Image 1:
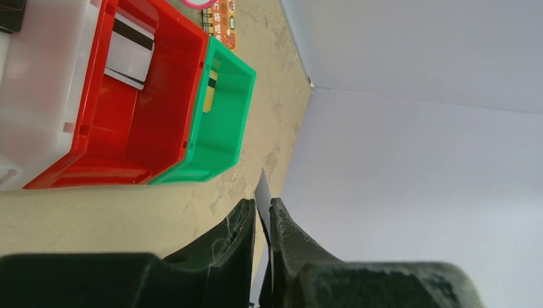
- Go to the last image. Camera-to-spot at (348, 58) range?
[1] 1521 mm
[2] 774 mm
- 2
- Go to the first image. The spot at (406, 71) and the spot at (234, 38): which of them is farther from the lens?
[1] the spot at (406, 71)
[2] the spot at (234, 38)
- 1
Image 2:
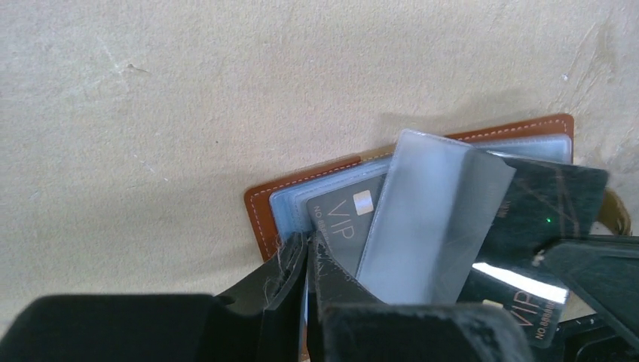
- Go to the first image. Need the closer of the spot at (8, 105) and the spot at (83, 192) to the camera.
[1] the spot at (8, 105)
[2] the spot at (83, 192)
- 1
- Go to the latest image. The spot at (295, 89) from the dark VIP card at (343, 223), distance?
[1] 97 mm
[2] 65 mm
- 2
